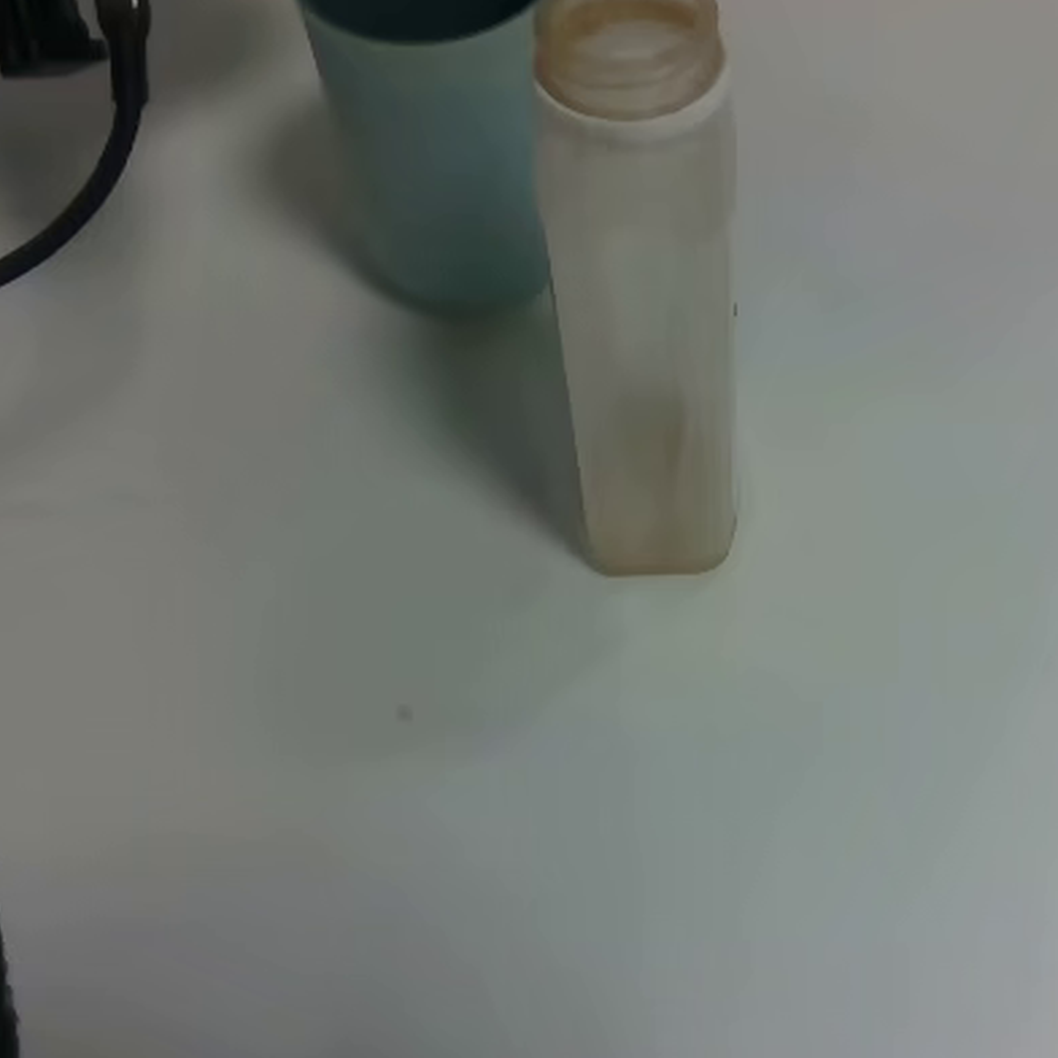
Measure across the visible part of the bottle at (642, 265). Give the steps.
Physical size ≈ 3.7 cm
Opposite edges: (551, 265), (730, 265)
Apparent size = 730 - 551 = 179 px
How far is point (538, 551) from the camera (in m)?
0.416
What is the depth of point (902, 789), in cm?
37.2
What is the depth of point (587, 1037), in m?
0.336
